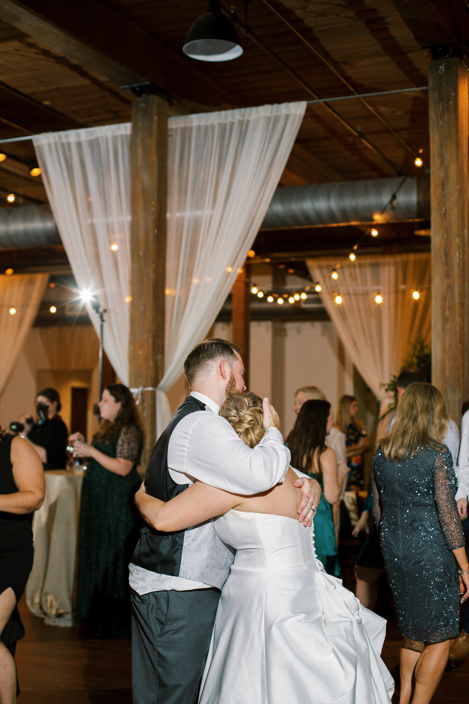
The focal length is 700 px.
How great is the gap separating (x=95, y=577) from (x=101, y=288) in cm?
203

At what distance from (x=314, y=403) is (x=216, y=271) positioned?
1.43m

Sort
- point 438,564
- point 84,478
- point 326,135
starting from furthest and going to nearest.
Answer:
point 326,135
point 84,478
point 438,564

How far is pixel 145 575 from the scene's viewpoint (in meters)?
2.08

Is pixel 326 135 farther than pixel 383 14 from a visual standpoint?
Yes

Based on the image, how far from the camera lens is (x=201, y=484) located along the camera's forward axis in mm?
1937

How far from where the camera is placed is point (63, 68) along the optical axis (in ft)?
17.6

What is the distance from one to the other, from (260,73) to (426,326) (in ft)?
15.7

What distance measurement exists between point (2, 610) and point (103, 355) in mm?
9625

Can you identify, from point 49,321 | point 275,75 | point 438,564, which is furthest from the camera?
point 49,321

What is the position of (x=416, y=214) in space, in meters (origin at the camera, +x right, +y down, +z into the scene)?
(1.66, -1.26, 6.43)

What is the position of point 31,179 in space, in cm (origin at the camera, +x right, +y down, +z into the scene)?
(-230, -195, 798)

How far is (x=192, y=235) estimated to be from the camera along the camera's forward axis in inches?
199

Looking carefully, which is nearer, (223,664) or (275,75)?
(223,664)

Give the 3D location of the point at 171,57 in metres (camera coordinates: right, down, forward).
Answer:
(-0.47, -2.20, 5.27)

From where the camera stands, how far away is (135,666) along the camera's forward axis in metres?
2.07

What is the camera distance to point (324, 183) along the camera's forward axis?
267 inches

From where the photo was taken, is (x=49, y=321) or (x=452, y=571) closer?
(x=452, y=571)

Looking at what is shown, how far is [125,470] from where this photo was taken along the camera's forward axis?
437cm

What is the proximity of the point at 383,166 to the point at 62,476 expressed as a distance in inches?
192

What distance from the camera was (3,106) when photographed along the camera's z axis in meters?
6.27

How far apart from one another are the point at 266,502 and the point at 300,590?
272mm

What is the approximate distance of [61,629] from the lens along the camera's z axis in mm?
4523
